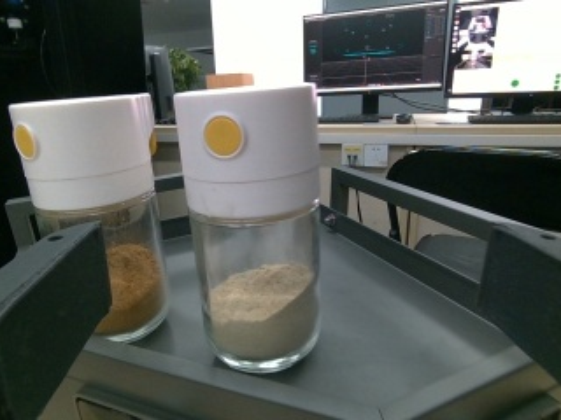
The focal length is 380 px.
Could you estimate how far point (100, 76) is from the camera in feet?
4.679

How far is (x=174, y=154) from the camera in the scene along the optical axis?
67.66 inches

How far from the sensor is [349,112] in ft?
6.406

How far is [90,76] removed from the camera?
142.5 centimetres

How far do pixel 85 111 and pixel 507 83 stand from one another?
1.706 metres

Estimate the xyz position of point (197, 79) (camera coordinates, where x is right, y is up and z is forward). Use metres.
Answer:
(-0.799, 1.250, 3.608)

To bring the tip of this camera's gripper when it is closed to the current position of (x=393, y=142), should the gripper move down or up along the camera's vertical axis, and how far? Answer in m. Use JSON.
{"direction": "up", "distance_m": 0.255}

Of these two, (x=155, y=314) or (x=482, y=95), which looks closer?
(x=155, y=314)

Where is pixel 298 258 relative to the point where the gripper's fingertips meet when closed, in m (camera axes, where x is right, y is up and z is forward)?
(0.006, -0.016, 0.064)

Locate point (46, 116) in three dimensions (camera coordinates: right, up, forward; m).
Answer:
(-0.105, 0.042, 0.165)

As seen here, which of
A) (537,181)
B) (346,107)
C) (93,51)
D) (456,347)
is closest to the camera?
(456,347)

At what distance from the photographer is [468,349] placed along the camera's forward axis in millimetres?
209

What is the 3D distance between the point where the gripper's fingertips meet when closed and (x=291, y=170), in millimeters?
50

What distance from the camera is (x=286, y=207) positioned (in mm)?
162

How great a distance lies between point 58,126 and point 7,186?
1.518 metres

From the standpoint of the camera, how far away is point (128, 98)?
18.7 centimetres

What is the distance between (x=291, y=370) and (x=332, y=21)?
179.5cm

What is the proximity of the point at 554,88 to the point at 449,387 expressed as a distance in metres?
1.699

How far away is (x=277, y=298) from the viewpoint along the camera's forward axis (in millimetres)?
176

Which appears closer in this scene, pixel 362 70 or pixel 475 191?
pixel 475 191

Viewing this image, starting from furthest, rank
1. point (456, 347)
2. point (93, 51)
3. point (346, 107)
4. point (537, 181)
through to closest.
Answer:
point (346, 107) → point (93, 51) → point (537, 181) → point (456, 347)

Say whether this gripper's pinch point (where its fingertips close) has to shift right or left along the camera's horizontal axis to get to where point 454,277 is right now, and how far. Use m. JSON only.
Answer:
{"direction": "right", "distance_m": 0.108}

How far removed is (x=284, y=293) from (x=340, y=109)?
1887mm

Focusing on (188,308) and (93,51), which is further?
(93,51)

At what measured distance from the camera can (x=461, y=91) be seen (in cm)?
158.1

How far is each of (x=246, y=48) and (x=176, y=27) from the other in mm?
1124

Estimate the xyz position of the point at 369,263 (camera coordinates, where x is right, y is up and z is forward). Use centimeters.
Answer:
(6.9, -4.2, 30.4)
